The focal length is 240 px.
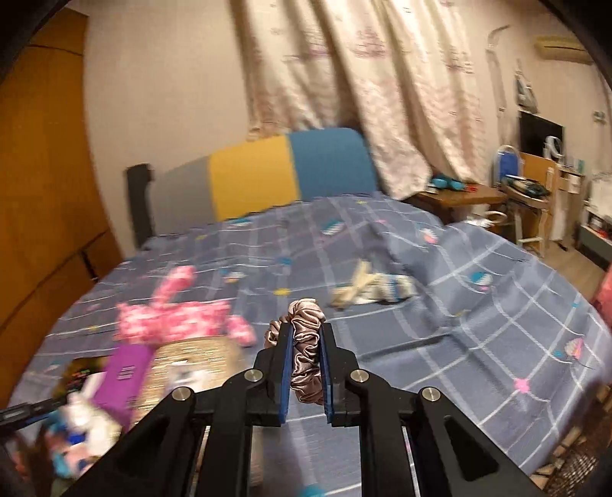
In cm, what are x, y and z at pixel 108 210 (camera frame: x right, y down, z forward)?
(-131.8, -38.1, 113.7)

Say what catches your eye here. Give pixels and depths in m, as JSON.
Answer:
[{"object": "pink satin scrunchie", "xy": [305, 344], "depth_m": 0.112}, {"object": "bed", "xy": [478, 306], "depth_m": 0.344}]

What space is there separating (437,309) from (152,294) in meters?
0.714

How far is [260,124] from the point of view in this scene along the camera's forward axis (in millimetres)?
1052

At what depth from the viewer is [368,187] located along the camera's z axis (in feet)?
3.346

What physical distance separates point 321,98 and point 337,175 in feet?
1.433

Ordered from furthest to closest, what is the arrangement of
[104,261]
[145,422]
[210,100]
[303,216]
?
1. [104,261]
2. [210,100]
3. [303,216]
4. [145,422]

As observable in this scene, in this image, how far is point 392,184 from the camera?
101.4 centimetres

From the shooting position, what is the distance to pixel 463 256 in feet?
1.527

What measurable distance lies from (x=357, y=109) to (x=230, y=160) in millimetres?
644

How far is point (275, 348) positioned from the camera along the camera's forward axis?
95 millimetres

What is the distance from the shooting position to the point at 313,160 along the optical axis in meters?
0.966

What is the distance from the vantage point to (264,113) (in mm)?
1012

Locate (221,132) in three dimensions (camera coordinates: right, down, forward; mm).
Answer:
(-447, -728, 1065)

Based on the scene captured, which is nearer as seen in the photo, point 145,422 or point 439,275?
point 145,422

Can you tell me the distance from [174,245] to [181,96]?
87.9 centimetres

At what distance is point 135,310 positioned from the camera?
34.4 cm

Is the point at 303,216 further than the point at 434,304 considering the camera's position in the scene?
Yes
